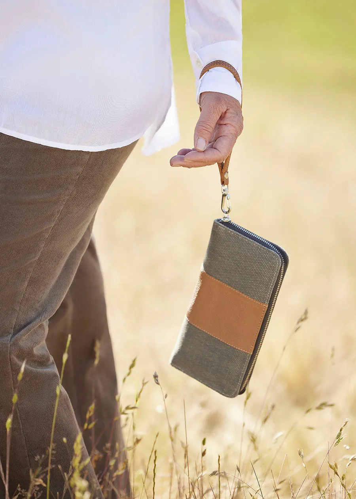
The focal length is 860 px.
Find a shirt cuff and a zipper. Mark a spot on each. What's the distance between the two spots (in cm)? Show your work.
Shirt cuff: at (219, 84), depth ≈ 111.4 cm
Zipper: at (272, 298), depth ≈ 113.1 cm
Gap across the image ≈ 28.7 cm
Depth gap = 113.1 - 111.4 = 1.7 cm
Straight-line distance = sqrt(gap across the image^2 + depth gap^2) = sqrt(28.7^2 + 1.7^2) = 28.8 cm
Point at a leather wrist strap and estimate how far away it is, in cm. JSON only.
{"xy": [237, 76], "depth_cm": 113.3}
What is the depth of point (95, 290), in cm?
131.5
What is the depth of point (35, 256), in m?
1.005
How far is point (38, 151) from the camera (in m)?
1.001
